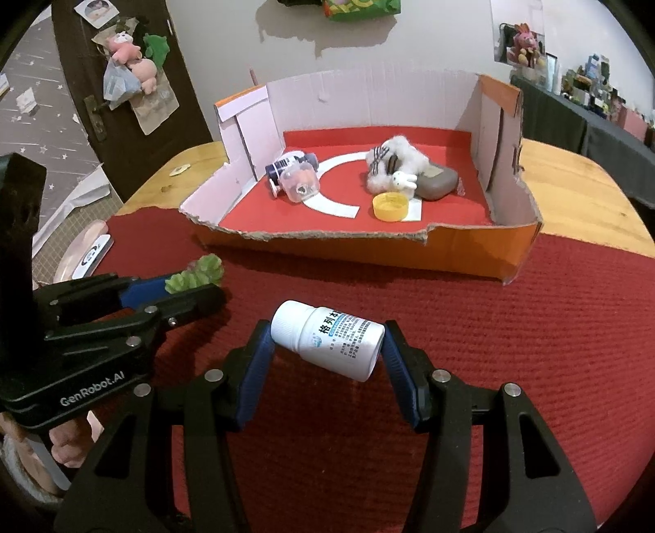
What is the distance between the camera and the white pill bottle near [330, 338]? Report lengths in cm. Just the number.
9.9
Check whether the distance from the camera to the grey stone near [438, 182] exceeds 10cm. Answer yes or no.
yes
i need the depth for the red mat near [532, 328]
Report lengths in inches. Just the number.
4.7
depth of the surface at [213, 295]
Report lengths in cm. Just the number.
13.4
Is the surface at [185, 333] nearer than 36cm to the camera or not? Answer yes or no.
yes
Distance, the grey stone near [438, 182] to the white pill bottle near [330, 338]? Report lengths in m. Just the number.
0.172
